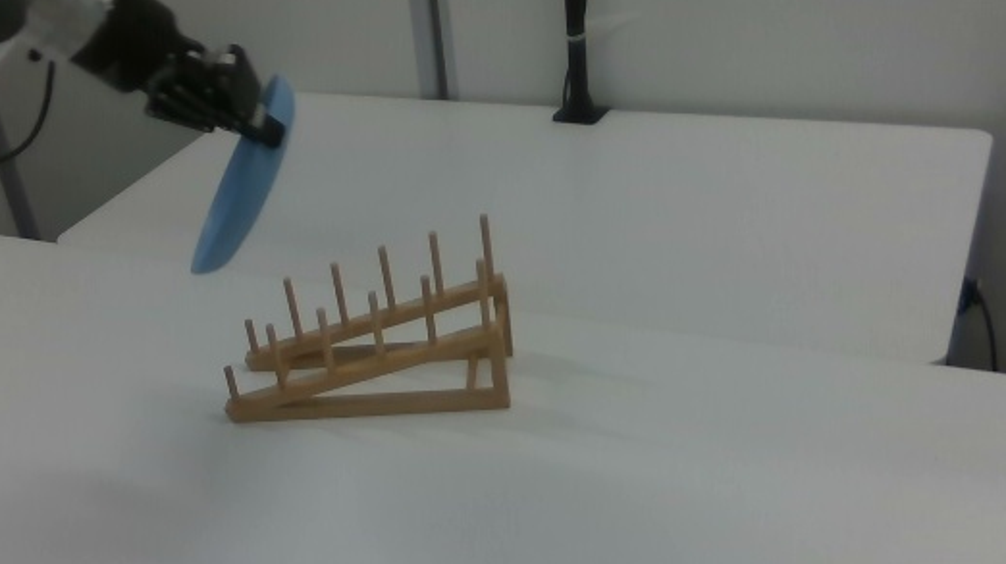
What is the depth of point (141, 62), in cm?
87.3
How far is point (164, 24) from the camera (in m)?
0.88
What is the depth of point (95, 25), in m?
0.85
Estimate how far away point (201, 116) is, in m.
0.95
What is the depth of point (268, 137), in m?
0.97
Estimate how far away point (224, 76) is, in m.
0.89
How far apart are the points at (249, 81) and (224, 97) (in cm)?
2.8
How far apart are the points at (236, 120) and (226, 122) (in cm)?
1.4
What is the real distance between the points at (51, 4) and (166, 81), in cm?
11.9
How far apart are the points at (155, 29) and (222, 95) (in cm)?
8.0
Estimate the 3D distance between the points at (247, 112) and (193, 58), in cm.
6.2
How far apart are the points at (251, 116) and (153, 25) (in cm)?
11.2
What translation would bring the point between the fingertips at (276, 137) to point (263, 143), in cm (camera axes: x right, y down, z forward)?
-1.1, 0.6, -0.6
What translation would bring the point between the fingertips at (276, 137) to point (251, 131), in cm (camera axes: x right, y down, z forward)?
-1.8, -0.1, -2.2
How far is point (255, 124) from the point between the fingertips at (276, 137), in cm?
3.1
